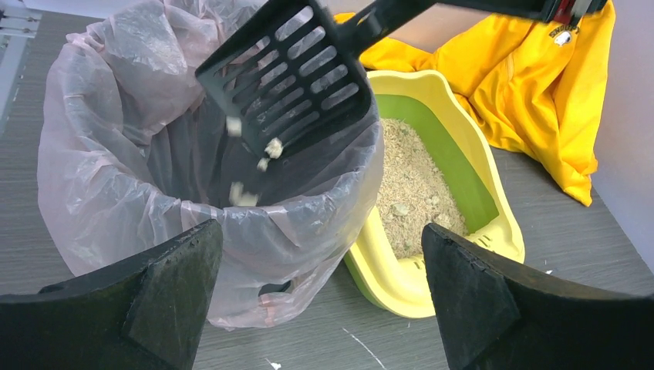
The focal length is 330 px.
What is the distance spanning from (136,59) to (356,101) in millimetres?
164

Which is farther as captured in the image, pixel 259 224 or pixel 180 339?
pixel 259 224

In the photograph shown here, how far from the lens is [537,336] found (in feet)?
0.221

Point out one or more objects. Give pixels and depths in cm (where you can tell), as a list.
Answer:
- scoop (286, 77): 24.6 cm
- bin (154, 186)

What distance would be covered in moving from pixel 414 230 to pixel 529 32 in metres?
0.475

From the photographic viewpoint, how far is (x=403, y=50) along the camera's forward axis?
773 millimetres

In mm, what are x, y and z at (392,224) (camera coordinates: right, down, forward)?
(104, 59, 526)

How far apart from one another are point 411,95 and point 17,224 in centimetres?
57.7

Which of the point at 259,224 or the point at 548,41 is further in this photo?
the point at 548,41

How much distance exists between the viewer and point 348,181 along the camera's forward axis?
227 mm

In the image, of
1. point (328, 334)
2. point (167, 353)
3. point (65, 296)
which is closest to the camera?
point (65, 296)

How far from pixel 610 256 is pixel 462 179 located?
385mm

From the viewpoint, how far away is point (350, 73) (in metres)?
0.229

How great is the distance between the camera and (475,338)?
95 mm

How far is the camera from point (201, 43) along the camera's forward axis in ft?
0.879

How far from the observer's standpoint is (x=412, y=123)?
2.048 ft

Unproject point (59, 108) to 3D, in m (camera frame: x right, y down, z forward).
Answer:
(-0.162, -0.048, 0.200)

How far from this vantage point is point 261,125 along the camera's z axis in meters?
0.270
